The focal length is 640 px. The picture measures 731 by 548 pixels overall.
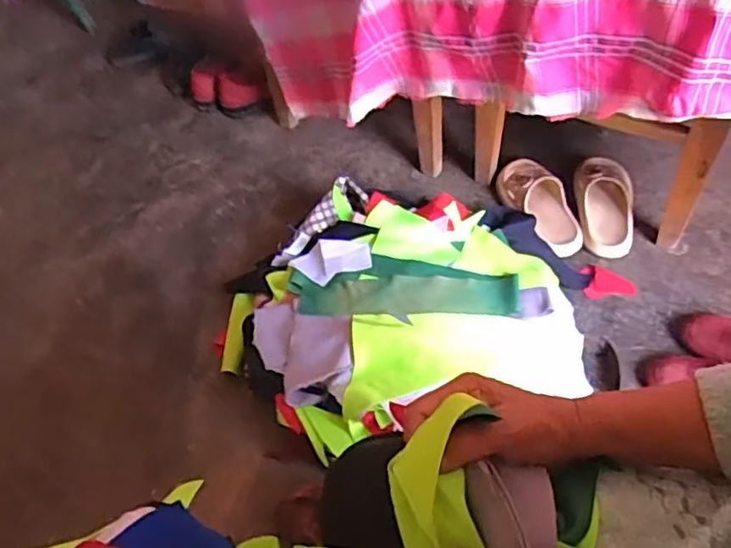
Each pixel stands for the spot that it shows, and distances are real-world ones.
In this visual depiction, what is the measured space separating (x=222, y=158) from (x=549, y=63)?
769 millimetres

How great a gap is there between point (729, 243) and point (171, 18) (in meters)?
1.349

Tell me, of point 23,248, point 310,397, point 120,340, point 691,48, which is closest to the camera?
point 691,48

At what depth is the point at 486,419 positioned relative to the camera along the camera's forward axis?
1.221ft

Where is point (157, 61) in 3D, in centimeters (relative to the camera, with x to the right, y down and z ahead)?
(-48.1, -49.6, 152.2)

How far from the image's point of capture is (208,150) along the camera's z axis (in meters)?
1.349

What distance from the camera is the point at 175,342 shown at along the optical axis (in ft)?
3.523

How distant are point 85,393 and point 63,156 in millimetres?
567

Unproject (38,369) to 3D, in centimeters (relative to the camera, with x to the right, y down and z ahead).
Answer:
(-52.2, 15.4, 106.2)

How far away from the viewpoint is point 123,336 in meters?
1.090

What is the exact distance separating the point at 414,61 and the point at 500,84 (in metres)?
0.138

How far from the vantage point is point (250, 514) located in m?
0.873

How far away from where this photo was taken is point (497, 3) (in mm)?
754

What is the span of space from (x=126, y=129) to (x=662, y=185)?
1086mm

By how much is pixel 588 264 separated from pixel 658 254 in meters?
0.119

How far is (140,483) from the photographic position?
94.4 cm

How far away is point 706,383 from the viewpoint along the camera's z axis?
38.7 cm

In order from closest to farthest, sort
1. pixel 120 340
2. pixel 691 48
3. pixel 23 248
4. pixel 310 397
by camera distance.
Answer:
pixel 691 48
pixel 310 397
pixel 120 340
pixel 23 248

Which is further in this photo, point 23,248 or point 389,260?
point 23,248

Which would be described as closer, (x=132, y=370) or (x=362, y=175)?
(x=132, y=370)

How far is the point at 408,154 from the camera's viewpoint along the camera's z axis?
4.204ft

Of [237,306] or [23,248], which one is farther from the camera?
[23,248]

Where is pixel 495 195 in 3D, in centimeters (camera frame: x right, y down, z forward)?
(23.8, -14.4, 115.0)
